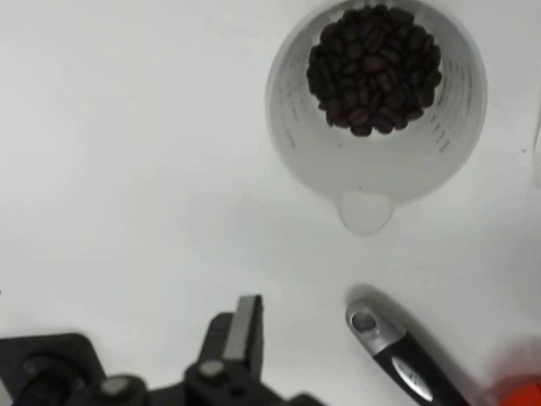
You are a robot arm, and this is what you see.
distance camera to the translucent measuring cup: 29.8cm
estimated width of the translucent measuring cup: 11.4cm
